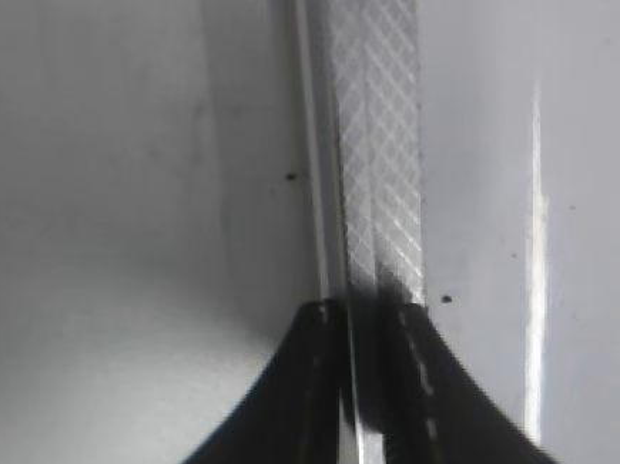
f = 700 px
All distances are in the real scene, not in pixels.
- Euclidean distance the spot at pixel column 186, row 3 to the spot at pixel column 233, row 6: 0.7 cm
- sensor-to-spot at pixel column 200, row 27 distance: 10.3 cm
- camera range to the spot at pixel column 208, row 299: 11.7 cm
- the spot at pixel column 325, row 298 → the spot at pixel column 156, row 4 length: 5.5 cm
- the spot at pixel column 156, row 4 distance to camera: 10.1 cm
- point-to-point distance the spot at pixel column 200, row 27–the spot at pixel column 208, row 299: 4.4 cm
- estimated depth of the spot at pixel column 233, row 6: 10.3 cm
